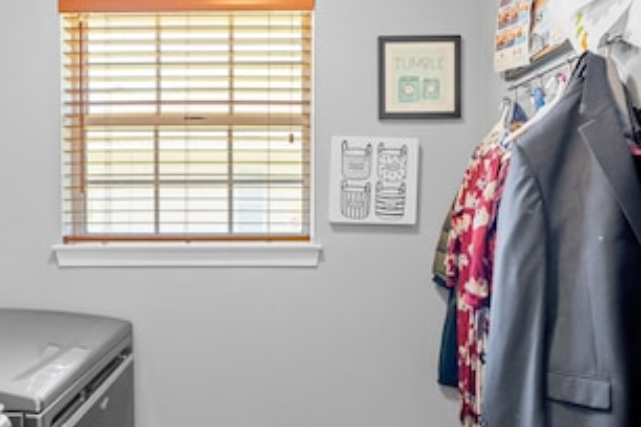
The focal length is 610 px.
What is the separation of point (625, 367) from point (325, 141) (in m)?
1.35

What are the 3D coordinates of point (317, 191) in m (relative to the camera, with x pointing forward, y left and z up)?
(2.27, 0.02, 0.08)

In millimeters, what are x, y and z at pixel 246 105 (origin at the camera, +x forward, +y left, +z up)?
(2269, 287, 410)

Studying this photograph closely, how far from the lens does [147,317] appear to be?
2.23 metres

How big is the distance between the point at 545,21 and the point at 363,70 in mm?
698

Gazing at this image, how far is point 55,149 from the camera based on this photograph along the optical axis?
220cm

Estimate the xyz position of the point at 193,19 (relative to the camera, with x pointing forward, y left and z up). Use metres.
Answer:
(2.23, 0.48, 0.73)

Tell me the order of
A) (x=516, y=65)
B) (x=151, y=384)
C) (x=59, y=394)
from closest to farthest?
(x=59, y=394) < (x=516, y=65) < (x=151, y=384)

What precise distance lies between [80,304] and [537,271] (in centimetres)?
164

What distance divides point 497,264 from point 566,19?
0.62 meters

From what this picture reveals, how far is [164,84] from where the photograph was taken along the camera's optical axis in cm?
224

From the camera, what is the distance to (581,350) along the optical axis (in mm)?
1208

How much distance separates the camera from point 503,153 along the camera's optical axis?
1.65 meters

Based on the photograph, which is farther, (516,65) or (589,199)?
(516,65)

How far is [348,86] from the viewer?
7.39 ft

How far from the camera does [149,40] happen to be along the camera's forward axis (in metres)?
2.22

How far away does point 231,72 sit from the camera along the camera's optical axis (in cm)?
226

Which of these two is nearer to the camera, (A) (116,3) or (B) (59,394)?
(B) (59,394)

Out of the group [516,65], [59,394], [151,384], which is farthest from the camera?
[151,384]

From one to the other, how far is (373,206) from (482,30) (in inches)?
29.7

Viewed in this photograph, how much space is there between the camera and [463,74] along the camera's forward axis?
2267mm

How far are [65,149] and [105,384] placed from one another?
35.1 inches

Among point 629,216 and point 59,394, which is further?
point 59,394
